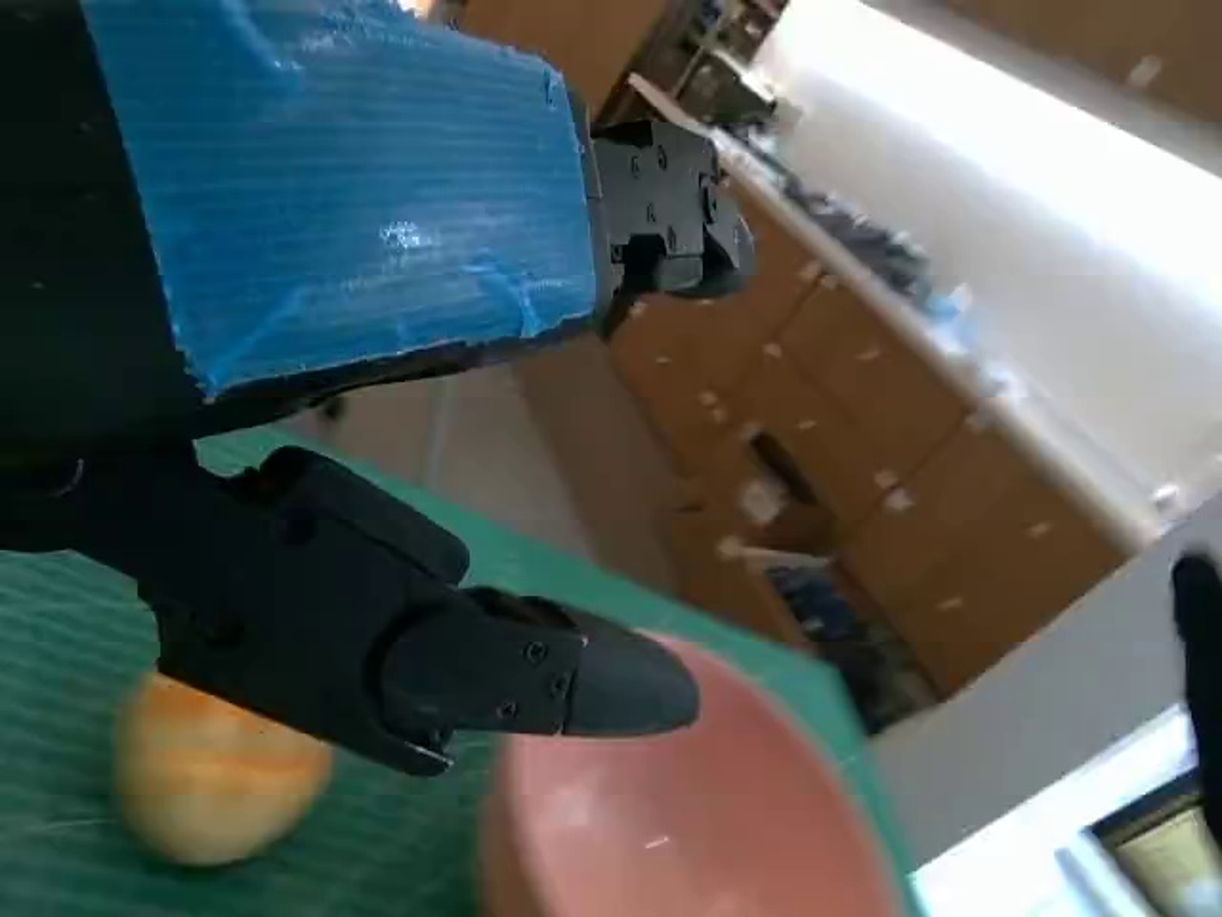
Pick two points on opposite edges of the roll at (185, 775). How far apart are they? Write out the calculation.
Physical size ≈ 7.0 cm
Edge pixels: (115, 746), (296, 821)
Size in pixels = √((296 - 115)² + (821 - 746)²) = 196 px
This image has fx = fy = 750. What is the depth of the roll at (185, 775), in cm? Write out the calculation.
Depth = focal length · physical size / size in pixels = 750 · 7.0 / 196 = 26.8 cm
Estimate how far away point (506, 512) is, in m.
1.809
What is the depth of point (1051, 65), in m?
1.800
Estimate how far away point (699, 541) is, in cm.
191.3
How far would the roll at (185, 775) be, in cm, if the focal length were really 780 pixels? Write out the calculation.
Depth = focal length · physical size / size in pixels = 780 · 7.0 / 196 = 27.9 cm
